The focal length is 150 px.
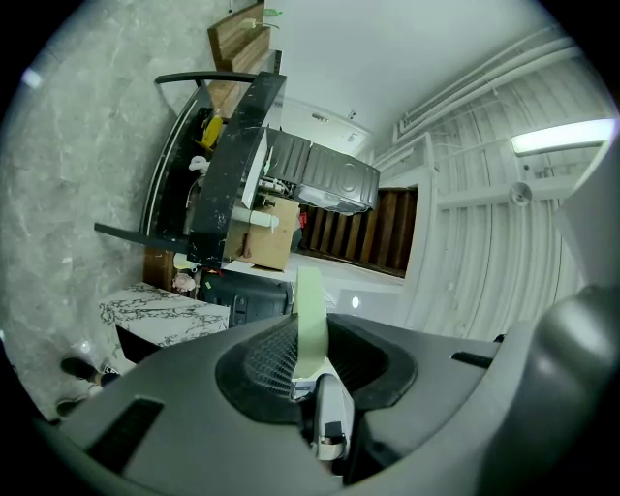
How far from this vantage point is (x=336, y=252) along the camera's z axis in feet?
8.982

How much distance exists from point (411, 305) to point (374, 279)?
1.903 feet

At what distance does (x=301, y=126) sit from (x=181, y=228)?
3.297 metres

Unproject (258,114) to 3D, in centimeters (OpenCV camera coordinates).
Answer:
(-24.5, -59.6, 51.5)

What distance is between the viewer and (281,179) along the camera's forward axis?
1.318 m

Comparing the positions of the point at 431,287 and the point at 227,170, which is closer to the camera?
the point at 227,170

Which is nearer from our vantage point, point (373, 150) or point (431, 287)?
point (431, 287)

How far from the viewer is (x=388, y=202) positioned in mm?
2130

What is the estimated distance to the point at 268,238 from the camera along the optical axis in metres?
1.065

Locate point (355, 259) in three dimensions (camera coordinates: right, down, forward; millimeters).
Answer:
(756, 249, 2494)

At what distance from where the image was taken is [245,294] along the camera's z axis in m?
1.333

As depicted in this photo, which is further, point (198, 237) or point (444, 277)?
point (444, 277)

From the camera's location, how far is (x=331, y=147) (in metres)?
3.396

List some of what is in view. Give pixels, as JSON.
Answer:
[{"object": "dish", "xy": [311, 311]}]

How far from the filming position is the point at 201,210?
493mm

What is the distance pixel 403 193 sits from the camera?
2.018 meters

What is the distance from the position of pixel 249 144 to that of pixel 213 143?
2.261 feet

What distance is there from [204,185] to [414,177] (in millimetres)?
2460
